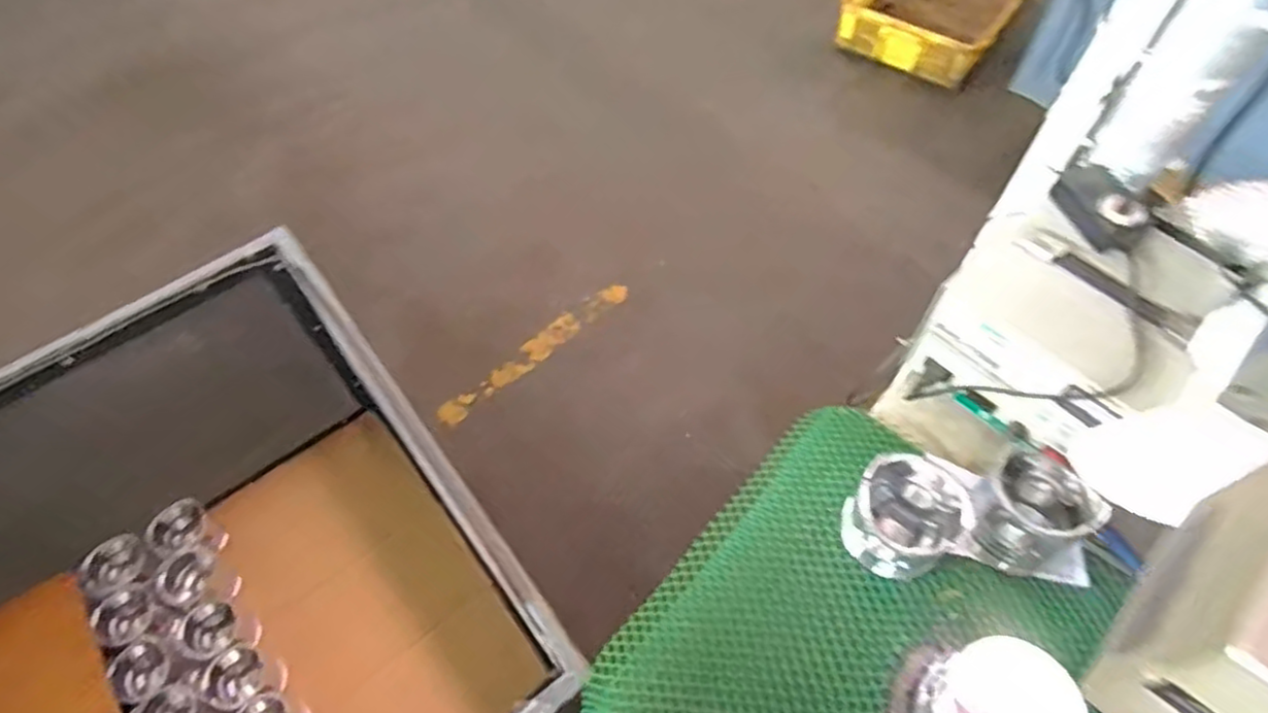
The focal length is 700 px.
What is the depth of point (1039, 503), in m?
0.603
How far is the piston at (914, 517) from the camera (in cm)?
62.2
